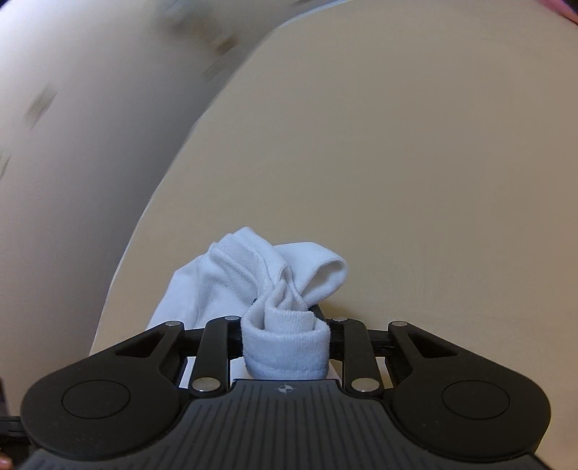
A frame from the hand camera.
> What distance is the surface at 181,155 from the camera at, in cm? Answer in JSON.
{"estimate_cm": 66.0}
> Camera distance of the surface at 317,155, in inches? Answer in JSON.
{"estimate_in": 14.7}
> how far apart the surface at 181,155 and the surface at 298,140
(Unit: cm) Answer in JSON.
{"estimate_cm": 39.1}
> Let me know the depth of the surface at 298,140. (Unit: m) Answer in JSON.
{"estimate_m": 0.416}
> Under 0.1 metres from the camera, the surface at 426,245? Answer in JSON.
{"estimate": false}
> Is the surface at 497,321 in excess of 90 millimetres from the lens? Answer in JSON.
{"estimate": true}
